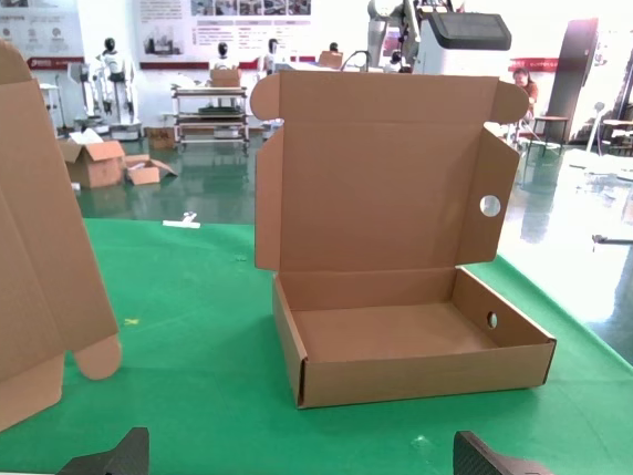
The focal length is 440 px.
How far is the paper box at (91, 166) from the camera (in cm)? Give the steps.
True size ≈ 30.0 cm
Edges: (91, 187), (92, 144)
Size in pixels = sqrt((92 - 91)^2 + (187 - 144)^2) = 43 px
Distance = focal length * true size / size in pixels = 440 * 30.0 / 43 = 307.0 cm
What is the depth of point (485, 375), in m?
0.391
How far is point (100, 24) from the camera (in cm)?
462.5
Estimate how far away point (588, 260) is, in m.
2.233
